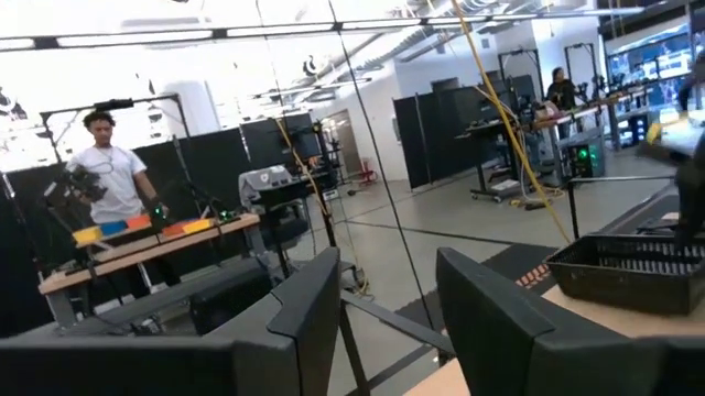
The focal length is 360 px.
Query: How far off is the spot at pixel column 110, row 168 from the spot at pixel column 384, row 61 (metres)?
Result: 3.73 metres.
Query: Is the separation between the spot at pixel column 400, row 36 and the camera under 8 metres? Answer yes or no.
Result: Yes.
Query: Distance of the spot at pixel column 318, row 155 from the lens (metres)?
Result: 2.95 metres.
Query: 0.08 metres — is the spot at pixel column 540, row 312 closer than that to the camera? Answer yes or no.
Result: Yes.
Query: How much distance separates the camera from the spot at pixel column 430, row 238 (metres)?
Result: 3.42 metres.
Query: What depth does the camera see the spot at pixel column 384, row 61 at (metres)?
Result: 4.97 metres.
